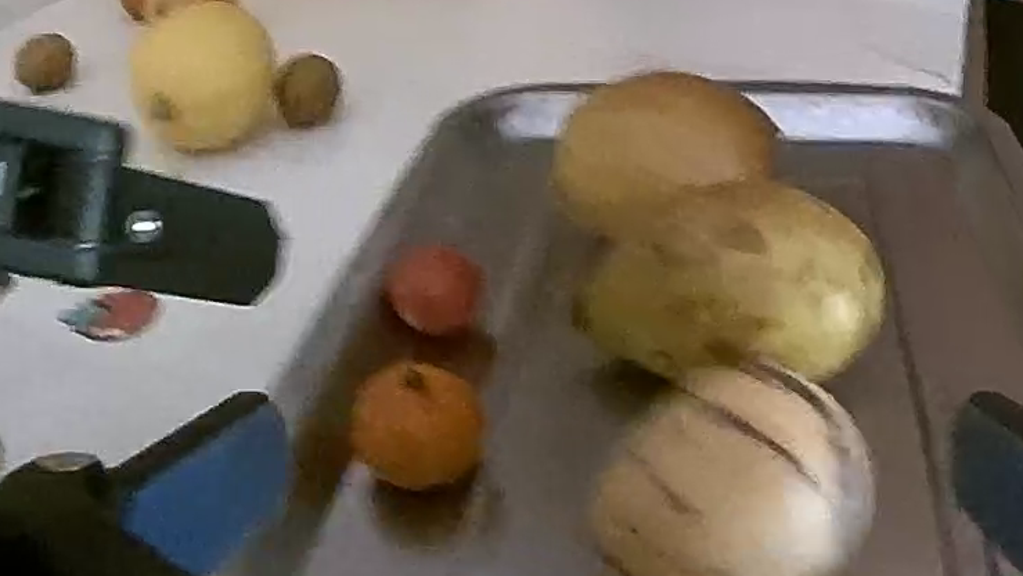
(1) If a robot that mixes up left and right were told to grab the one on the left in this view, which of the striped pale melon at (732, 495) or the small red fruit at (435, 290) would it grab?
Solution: the striped pale melon
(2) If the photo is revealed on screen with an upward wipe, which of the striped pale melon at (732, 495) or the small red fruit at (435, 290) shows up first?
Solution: the striped pale melon
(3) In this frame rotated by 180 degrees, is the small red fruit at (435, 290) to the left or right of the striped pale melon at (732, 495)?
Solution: right
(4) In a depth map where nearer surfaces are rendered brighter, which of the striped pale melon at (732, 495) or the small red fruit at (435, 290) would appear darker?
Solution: the small red fruit
